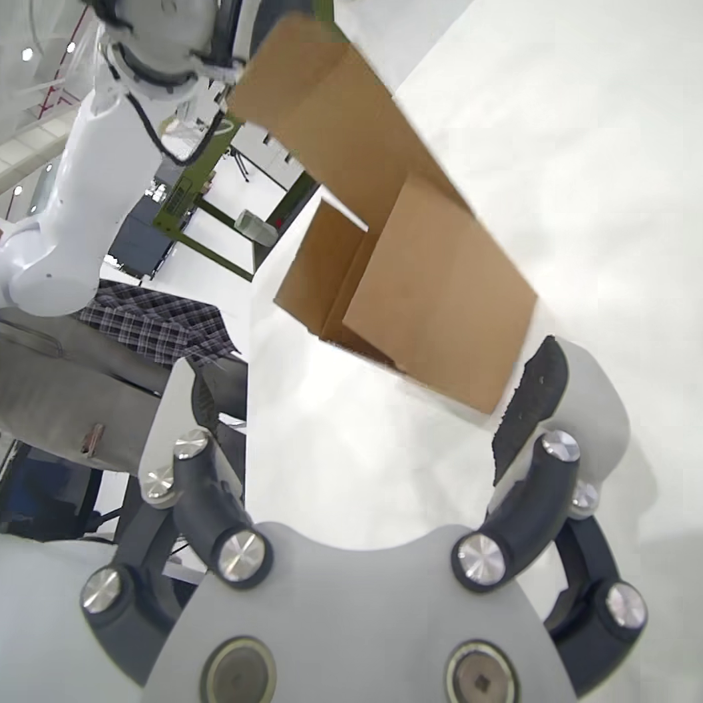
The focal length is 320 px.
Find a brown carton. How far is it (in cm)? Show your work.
Pixel: (421, 293)
Edge pixels: (245, 75), (488, 412)
Apparent size = √((488 − 245)² + (412 − 75)²) = 415 px
True size ≈ 18.7 cm
Distance = focal length × true size ÷ apparent size = 320 × 18.7 ÷ 415 = 14.4 cm
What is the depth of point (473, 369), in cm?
16.2
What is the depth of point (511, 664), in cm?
4.5
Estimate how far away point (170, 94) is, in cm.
26.0
